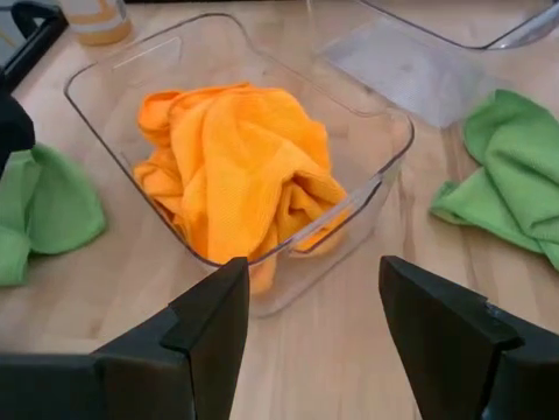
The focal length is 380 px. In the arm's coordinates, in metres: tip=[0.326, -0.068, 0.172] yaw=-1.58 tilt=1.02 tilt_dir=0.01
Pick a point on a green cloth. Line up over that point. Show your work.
Green cloth: at (539, 196)
Spot straight below the gripper: (303, 411)
Error right in the picture: about 0.193 m
Error up in the picture: about 0.142 m
Picture right, in the arm's axes = (cos(yaw), sin(yaw)) = (cos(-1.58), sin(-1.58)) = (-0.009, -1.000)
Picture up, in the arm's axes = (-sin(yaw), cos(yaw)) = (1.000, -0.009)
Move = error right * picture right + error up * picture up = 0.193 * (-0.009, -1.000) + 0.142 * (1.000, -0.009) = (0.140, -0.194) m
New position = tip + move = (0.326, -0.068) + (0.140, -0.194) = (0.466, -0.262) m
Length of the move = sqrt(0.140^2 + (-0.194)^2) = 0.239 m
Lined up to begin with (within 0.02 m)? 0.239 >= 0.02, so no
